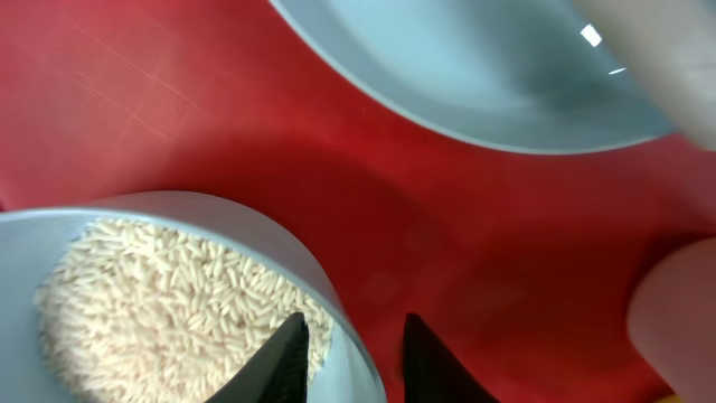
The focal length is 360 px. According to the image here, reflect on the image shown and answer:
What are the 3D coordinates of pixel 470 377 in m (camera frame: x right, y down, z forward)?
(0.019, 0.030, 0.063)

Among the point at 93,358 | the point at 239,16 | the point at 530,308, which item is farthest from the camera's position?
the point at 530,308

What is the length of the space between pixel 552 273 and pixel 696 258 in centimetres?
4.8

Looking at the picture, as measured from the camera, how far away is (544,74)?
10.3 centimetres

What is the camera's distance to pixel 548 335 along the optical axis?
0.145 m

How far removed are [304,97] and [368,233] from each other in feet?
0.157

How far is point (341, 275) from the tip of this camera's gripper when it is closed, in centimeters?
3.3

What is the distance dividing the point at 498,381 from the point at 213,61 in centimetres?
15.9

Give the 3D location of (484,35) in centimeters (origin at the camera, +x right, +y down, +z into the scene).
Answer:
(3.5, -4.6, 9.9)

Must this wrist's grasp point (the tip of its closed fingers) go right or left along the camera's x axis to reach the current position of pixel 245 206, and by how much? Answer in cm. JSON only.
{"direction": "left", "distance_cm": 3.5}

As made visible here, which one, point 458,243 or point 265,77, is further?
point 458,243

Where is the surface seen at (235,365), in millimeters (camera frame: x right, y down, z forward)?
(-42, 55, 122)

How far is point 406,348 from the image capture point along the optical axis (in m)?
0.087

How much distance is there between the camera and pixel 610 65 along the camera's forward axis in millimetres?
105

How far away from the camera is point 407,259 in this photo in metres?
0.127

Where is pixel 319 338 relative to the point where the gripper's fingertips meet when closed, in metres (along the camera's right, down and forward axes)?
(-0.012, 0.012, 0.028)

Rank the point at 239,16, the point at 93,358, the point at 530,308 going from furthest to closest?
the point at 530,308 > the point at 93,358 > the point at 239,16

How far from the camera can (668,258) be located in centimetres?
13.5

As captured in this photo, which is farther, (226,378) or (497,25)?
(226,378)

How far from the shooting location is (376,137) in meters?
0.111

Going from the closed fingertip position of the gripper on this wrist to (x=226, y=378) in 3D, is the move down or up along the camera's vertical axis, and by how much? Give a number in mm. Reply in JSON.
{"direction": "down", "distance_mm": 26}

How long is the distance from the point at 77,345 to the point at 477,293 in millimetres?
136

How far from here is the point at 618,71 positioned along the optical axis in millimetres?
105

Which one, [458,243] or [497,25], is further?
[458,243]

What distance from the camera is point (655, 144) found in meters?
0.121

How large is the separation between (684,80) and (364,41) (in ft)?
0.254

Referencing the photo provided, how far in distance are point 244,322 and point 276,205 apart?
40 mm
